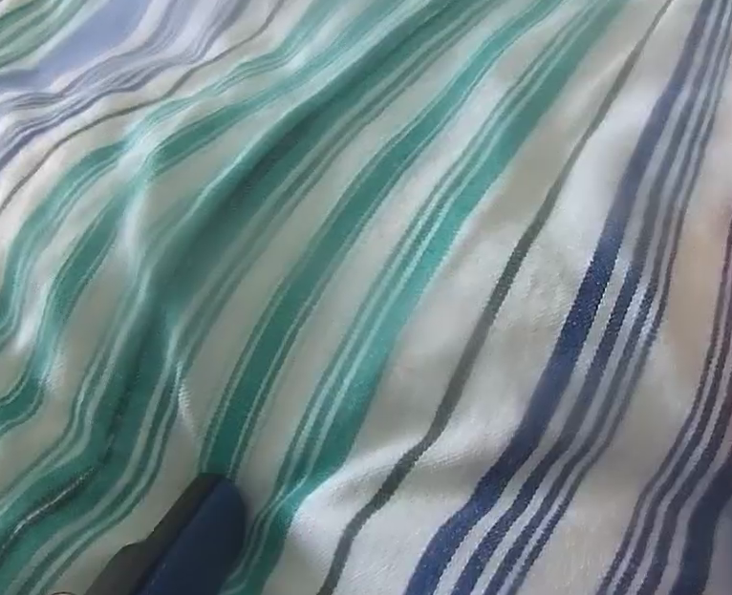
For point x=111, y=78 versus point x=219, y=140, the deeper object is point x=111, y=78.
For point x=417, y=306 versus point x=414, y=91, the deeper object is point x=414, y=91.
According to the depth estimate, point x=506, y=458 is eight centimetres from the camera.
